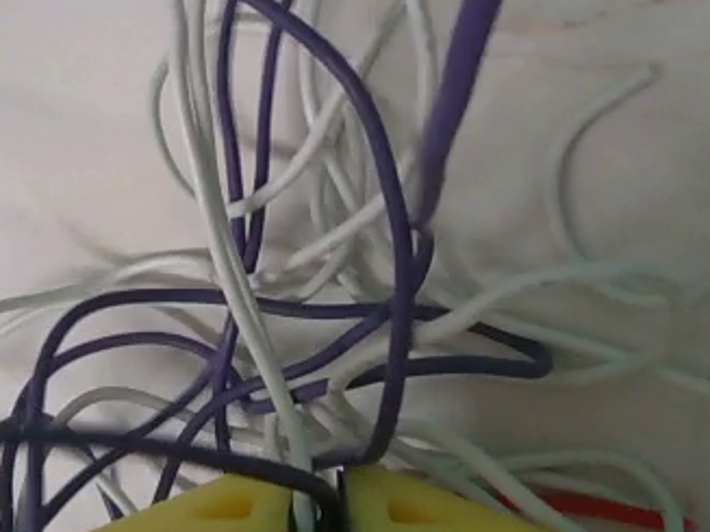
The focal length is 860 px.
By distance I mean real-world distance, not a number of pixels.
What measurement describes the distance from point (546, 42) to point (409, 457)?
0.05 m

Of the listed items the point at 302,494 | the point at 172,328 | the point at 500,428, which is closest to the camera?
the point at 302,494

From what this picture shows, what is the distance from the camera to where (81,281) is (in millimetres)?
135

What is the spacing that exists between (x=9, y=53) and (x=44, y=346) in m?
0.05

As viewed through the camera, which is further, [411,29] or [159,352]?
[159,352]

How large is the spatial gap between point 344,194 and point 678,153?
0.133 feet

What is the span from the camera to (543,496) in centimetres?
10.2

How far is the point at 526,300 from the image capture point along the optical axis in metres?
0.10

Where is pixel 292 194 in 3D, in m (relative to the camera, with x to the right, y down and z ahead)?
(-0.009, -0.010, 0.116)

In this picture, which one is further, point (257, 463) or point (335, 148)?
point (335, 148)

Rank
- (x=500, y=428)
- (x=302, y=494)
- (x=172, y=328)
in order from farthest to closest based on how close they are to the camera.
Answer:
(x=172, y=328), (x=500, y=428), (x=302, y=494)

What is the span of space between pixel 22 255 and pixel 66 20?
1.56 inches

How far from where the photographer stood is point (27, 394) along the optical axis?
0.466 ft

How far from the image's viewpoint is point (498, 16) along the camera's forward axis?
100mm

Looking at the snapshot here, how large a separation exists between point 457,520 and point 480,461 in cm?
2.2

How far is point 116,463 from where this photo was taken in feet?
0.44

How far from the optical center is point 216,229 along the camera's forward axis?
0.10 metres

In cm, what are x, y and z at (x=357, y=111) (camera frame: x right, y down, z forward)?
(0.0, -2.0, 10.8)

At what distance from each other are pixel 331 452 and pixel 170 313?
0.117 feet

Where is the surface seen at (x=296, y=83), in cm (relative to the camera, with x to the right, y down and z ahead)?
(-0.8, -2.5, 11.4)

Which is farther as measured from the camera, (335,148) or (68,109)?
(68,109)

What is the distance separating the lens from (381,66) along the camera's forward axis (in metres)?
0.11

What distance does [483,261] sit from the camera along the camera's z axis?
0.10 metres
